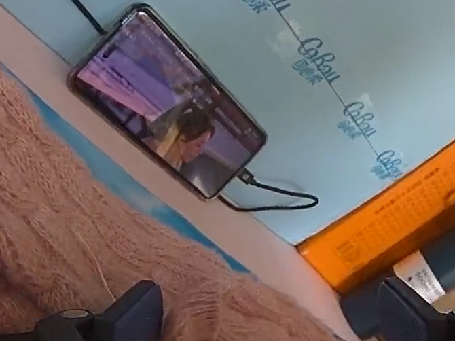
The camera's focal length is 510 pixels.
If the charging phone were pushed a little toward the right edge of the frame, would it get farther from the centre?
no

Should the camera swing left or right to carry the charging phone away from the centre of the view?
right

